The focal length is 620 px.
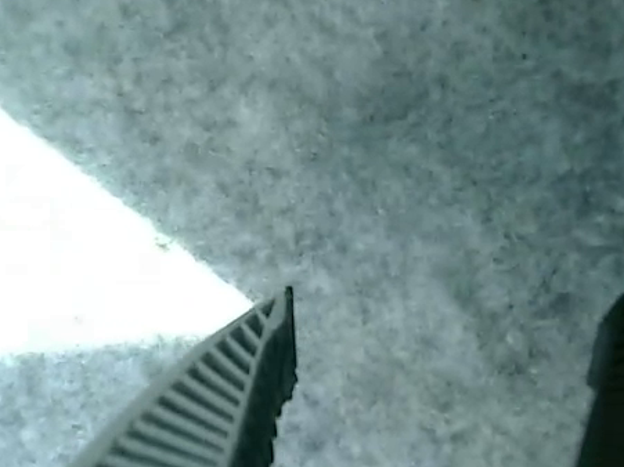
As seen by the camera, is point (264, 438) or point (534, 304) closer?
point (264, 438)

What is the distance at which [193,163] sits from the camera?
0.529 feet

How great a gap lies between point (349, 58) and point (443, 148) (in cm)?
3.1

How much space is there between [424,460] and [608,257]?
74 millimetres

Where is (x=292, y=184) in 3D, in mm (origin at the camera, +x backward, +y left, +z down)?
(-159, 5, -12)

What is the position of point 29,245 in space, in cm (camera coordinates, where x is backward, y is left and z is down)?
(-17.2, 7.4, 0.3)

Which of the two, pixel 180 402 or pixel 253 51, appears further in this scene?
pixel 253 51

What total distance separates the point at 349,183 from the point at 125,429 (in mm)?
84

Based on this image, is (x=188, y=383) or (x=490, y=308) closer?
(x=188, y=383)

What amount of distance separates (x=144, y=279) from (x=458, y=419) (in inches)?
3.62

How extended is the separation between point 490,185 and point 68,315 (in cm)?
11.7

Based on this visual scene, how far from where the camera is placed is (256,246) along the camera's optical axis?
6.43 inches

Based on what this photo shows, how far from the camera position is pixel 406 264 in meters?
0.159

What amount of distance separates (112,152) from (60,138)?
1.4 centimetres

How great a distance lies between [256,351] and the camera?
4.32 inches

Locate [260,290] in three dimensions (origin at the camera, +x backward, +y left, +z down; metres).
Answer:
(-0.166, 0.013, 0.015)

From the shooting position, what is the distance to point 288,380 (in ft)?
0.402

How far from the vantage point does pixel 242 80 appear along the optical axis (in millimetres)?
155

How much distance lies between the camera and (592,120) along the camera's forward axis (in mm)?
146

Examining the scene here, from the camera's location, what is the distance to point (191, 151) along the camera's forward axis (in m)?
0.161

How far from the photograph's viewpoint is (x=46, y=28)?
16.0 centimetres
